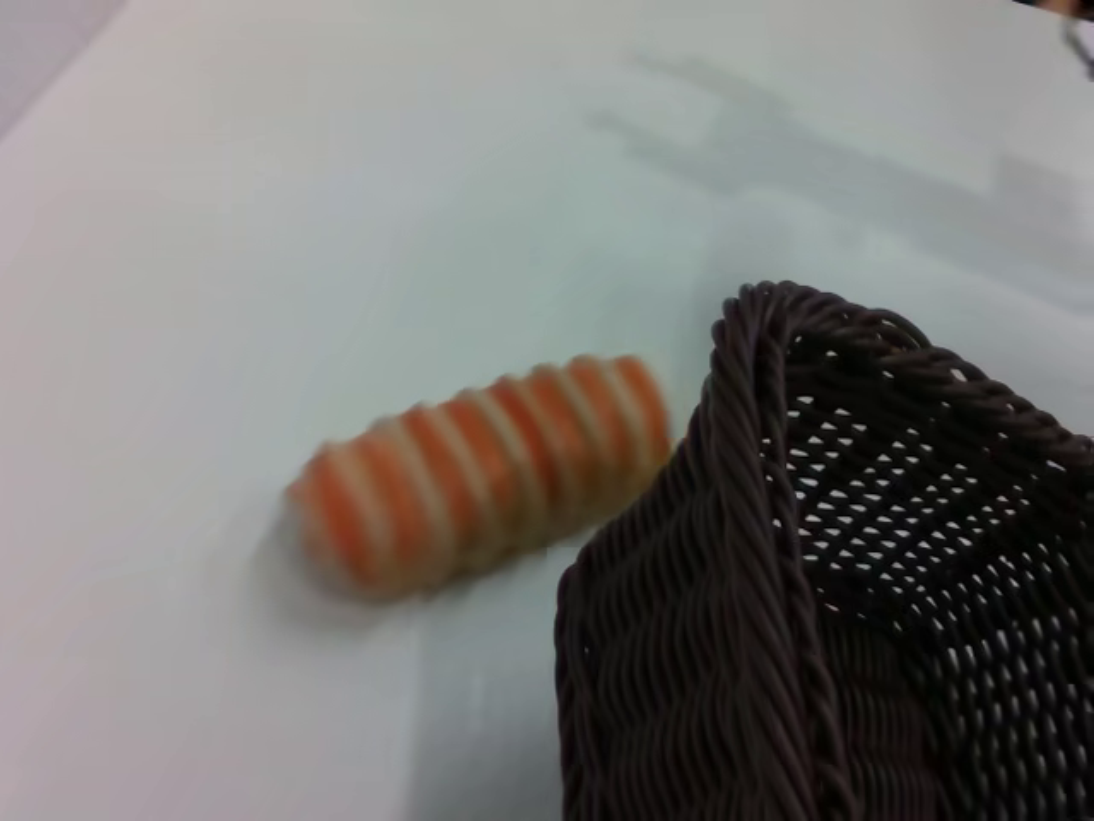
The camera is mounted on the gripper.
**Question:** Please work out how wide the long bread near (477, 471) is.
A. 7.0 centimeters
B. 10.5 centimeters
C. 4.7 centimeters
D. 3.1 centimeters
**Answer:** A

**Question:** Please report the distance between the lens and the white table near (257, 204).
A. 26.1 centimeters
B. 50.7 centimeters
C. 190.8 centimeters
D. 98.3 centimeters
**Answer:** B

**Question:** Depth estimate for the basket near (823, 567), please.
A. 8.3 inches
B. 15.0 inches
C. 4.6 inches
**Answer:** B

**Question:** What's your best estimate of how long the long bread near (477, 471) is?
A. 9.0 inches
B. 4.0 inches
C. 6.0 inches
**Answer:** C

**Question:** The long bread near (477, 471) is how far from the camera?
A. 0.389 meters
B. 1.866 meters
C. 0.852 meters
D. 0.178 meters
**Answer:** A

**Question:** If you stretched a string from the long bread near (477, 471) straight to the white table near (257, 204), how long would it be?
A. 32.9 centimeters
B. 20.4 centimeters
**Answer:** B

